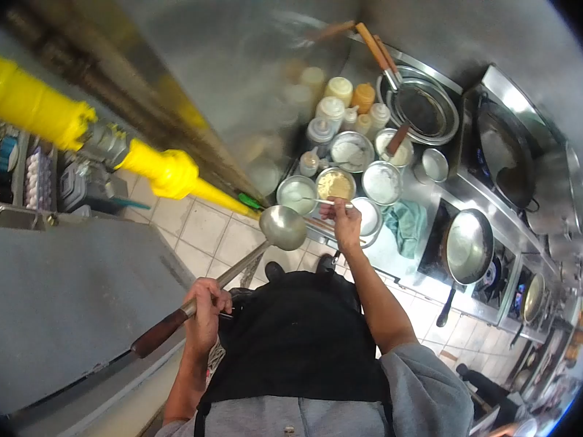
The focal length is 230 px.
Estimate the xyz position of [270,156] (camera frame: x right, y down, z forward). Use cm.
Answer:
(-6.3, -18.7, 66.2)

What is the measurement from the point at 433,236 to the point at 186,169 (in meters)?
0.831

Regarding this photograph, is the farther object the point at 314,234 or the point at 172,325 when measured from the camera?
the point at 314,234

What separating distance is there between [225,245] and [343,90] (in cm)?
120.3

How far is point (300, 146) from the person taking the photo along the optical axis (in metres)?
0.702

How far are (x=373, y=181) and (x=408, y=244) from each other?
248 mm

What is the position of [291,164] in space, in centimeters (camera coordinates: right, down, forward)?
(0.0, -17.9, 73.4)

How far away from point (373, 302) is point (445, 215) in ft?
1.830

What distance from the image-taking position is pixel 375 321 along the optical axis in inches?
15.96

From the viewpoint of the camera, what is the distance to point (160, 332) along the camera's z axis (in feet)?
0.781

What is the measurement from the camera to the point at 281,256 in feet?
4.770

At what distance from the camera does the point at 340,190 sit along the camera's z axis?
69.2 cm

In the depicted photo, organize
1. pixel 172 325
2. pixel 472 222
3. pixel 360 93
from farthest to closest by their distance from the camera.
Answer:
1. pixel 472 222
2. pixel 360 93
3. pixel 172 325

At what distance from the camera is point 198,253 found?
1469 millimetres

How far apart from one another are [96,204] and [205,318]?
155.5 cm

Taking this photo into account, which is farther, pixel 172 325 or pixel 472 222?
pixel 472 222

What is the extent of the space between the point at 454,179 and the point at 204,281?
0.846 meters

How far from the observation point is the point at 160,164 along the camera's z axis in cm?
18.8

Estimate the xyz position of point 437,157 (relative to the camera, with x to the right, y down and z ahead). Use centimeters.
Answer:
(51.6, -21.4, 64.8)

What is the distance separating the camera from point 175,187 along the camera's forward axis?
221 mm

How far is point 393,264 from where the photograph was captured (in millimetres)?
725

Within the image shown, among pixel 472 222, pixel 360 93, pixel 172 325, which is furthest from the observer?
pixel 472 222
